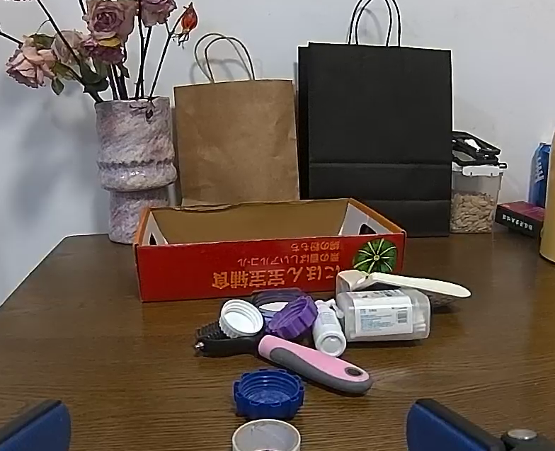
**Question:** What's the distance between point (x=351, y=196) and point (x=91, y=222)?
A) 34 centimeters
B) 68 centimeters
C) 98 centimeters
D) 48 centimeters
**Answer:** D)

**Question:** How far from the camera would you say point (x=3, y=197) is?
A) 164 centimeters
B) 521 centimeters
C) 292 centimeters
D) 92 centimeters
**Answer:** D)

**Question:** distance camera point (x=504, y=349)
A) 34 centimeters
B) 48 centimeters
C) 24 centimeters
D) 68 centimeters
**Answer:** B)

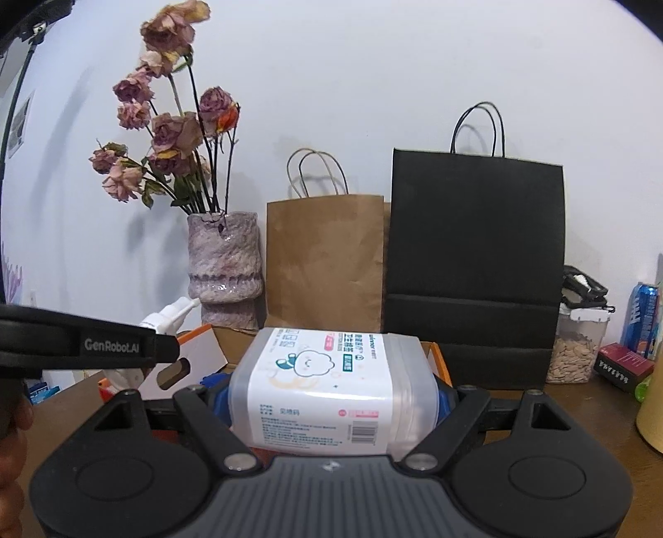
**Question:** What's the distance between point (x=104, y=168) and point (x=158, y=242)?
A) 23 centimeters
B) 48 centimeters
**Answer:** A)

**Question:** How far from the camera would you say point (x=104, y=168) is?
A) 29 centimeters
B) 45 centimeters
C) 19 centimeters
D) 69 centimeters
**Answer:** B)

**Question:** distance camera point (x=301, y=127)
A) 98 centimeters
B) 50 centimeters
**Answer:** B)

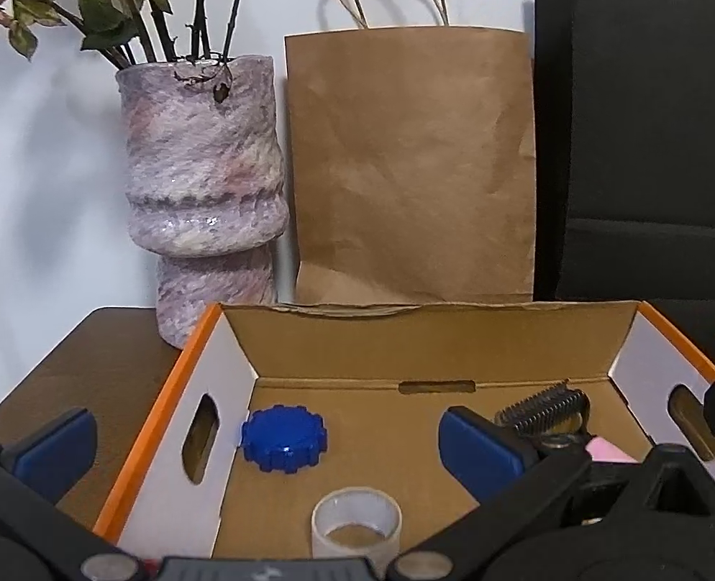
**Question:** What's the distance between point (x=672, y=22) and point (x=583, y=117)?
A) 12 centimeters
B) 56 centimeters
C) 26 centimeters
**Answer:** A)

**Question:** How far from the camera would you say point (x=374, y=120) is?
A) 22 centimeters
B) 41 centimeters
**Answer:** B)

**Question:** distance camera point (x=583, y=117)
A) 21 centimeters
B) 36 centimeters
**Answer:** B)

